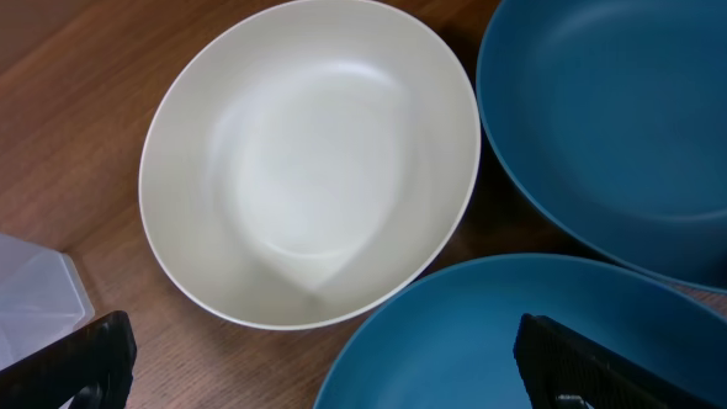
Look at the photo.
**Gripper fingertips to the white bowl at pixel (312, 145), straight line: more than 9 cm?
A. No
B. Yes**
B. Yes

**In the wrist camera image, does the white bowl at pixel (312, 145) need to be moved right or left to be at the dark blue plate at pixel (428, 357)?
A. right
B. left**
A. right

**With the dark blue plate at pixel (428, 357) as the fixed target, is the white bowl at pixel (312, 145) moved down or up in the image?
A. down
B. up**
A. down

